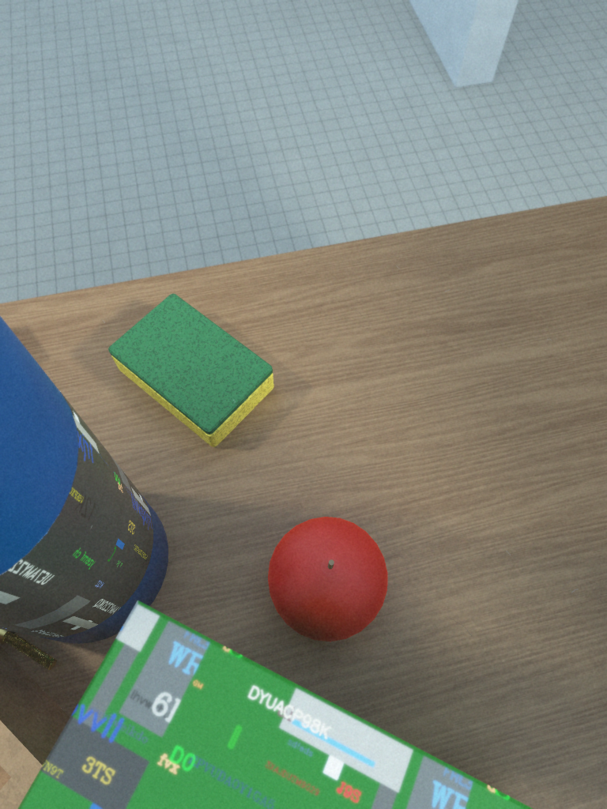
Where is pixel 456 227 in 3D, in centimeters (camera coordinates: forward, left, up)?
(44.8, -11.7, 13.6)

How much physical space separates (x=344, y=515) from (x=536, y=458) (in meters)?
0.127

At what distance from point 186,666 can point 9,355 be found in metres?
0.091

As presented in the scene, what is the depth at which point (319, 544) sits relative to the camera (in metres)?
0.284

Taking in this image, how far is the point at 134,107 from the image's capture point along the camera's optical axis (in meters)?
1.465

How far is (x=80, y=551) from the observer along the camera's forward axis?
214 millimetres

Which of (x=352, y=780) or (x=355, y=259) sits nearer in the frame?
(x=352, y=780)

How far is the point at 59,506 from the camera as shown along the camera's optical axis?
188mm

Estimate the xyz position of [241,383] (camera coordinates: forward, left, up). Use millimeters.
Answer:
(356, 38, 13)

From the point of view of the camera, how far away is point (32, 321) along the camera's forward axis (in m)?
0.406

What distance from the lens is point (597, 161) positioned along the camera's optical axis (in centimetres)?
139.6

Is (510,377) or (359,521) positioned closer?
(359,521)

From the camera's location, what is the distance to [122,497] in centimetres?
24.9

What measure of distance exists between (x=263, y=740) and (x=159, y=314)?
0.973 feet

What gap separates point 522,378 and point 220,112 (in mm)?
1334

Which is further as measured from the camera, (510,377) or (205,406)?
(510,377)

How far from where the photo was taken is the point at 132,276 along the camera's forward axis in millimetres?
1232
